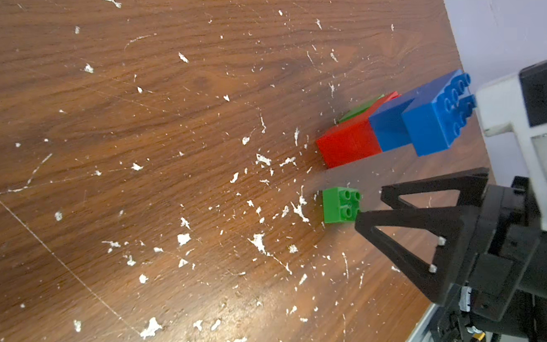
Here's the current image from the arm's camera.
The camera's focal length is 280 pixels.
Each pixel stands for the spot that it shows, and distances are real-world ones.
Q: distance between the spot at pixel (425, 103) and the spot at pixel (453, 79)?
1.4 in.
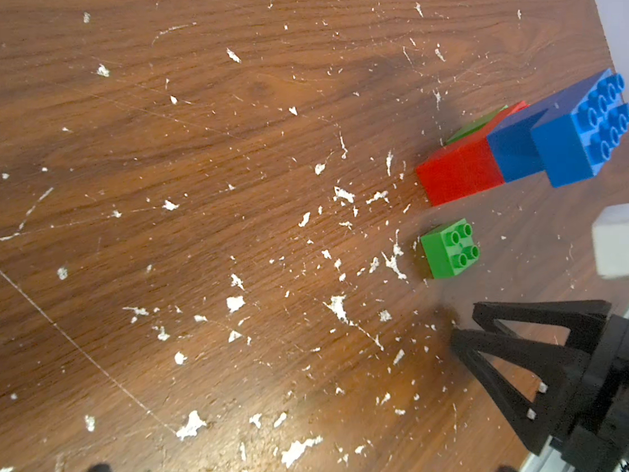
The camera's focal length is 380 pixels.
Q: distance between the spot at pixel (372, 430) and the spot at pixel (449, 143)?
8.5 in.
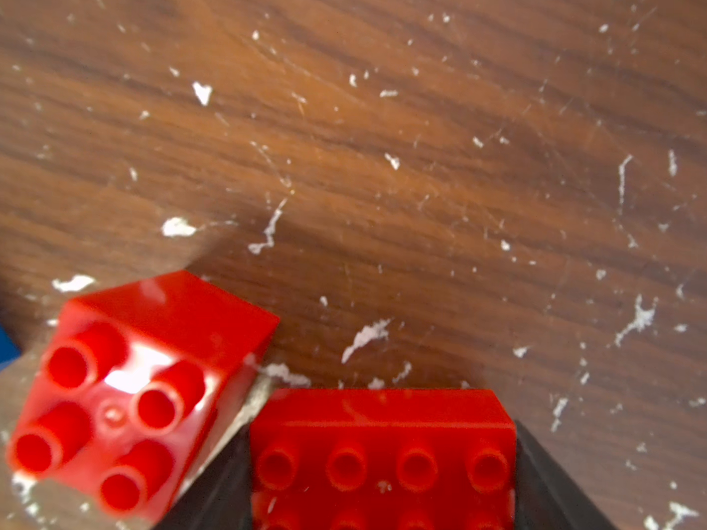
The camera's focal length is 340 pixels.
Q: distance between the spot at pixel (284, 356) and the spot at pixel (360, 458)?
1.5 in.
